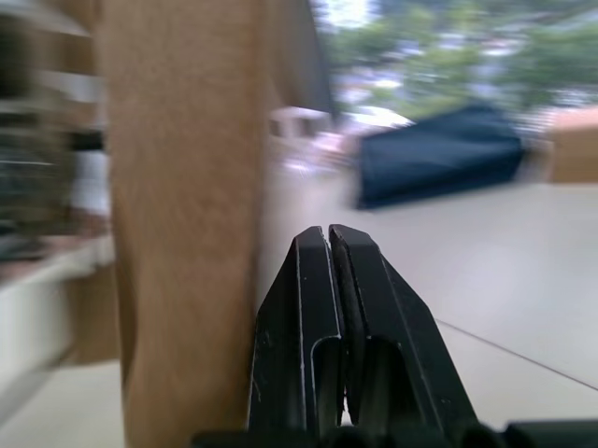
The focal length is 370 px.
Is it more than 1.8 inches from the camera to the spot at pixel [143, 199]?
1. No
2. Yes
2.

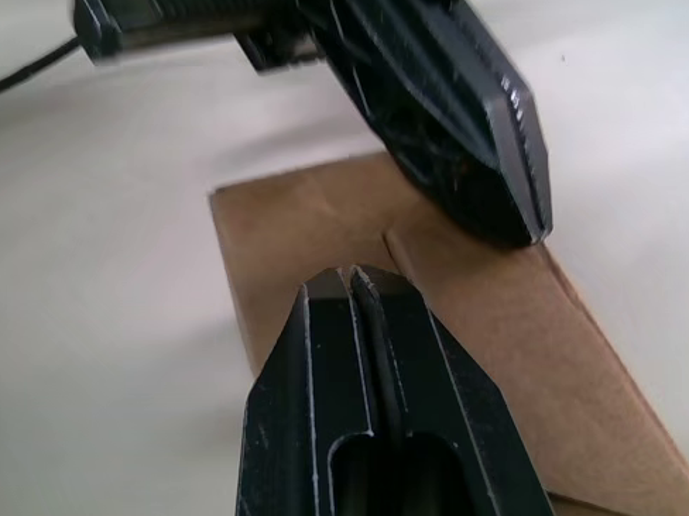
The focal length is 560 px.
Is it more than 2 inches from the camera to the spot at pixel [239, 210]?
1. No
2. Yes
2.

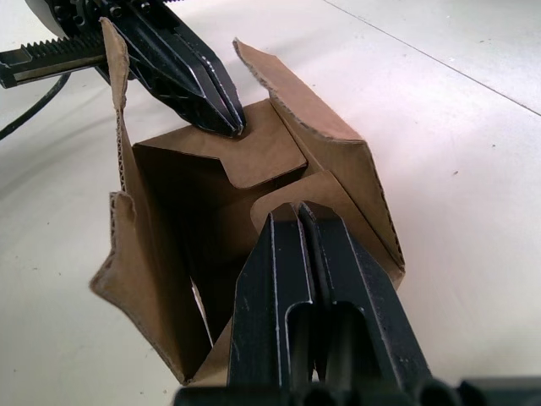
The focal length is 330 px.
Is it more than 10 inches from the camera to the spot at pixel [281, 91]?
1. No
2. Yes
1.

